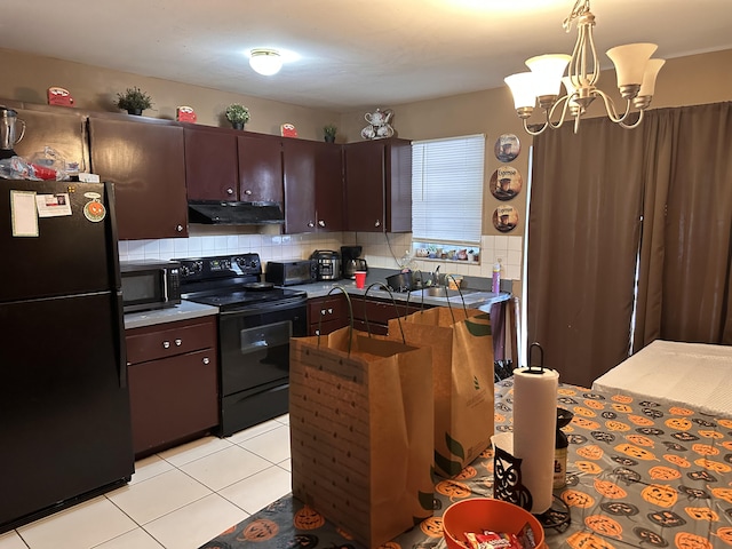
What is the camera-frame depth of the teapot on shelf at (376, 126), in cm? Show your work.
Edges: (360, 131), (395, 131)
Physical size across the line of sight ≈ 29.7 cm
Apparent size = 395 - 360 = 35 px
Focal length ≈ 500 px
Distance from the camera = focal length * physical size / apparent size = 500 * 29.7 / 35 = 424.3 cm
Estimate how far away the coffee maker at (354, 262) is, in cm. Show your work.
Edges: (353, 245), (353, 279)
Physical size across the line of sight ≈ 31.6 cm
Apparent size = 279 - 245 = 34 px
Distance from the camera = focal length * physical size / apparent size = 500 * 31.6 / 34 = 464.7 cm
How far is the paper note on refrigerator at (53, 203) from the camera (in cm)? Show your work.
Edges: (36, 205), (70, 205)
Physical size across the line of sight ≈ 16.1 cm
Apparent size = 70 - 36 = 34 px
Distance from the camera = focal length * physical size / apparent size = 500 * 16.1 / 34 = 236.8 cm
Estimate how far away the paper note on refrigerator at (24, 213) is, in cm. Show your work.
Edges: (22, 191), (25, 237)
Physical size across the line of sight ≈ 20.9 cm
Apparent size = sqrt((25 - 22)^2 + (237 - 191)^2) = 46 px
Distance from the camera = focal length * physical size / apparent size = 500 * 20.9 / 46 = 227.2 cm
